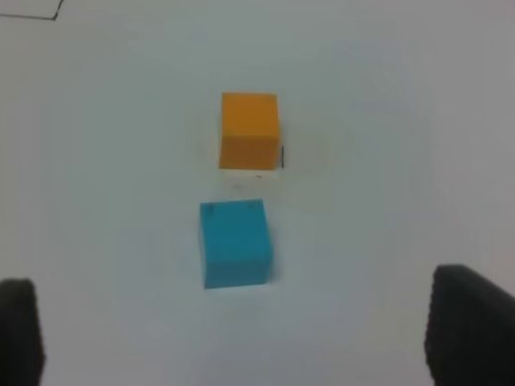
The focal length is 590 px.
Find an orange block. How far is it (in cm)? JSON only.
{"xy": [249, 147], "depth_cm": 41.5}
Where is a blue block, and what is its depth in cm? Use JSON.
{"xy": [233, 227], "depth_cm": 36.4}
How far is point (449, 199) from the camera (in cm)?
42.4
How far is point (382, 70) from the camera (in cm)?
50.7
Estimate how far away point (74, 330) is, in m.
0.358
